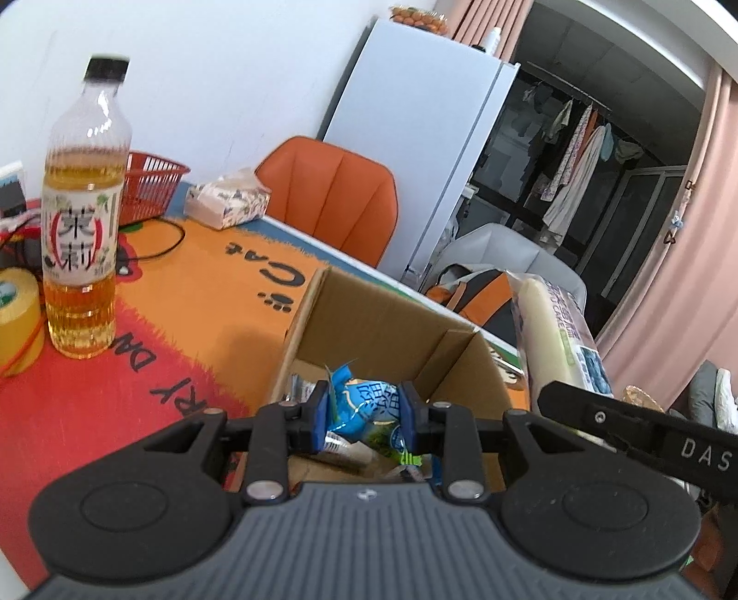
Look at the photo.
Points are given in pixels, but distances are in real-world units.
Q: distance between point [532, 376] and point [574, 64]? 2.936 metres.
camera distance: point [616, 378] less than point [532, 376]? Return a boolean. False
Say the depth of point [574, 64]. 1.779 metres.
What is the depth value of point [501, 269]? 0.941 metres.
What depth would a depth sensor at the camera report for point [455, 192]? 1.081 metres.
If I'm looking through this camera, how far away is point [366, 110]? 1.045 metres.
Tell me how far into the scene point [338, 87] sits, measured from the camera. 1.054 metres.
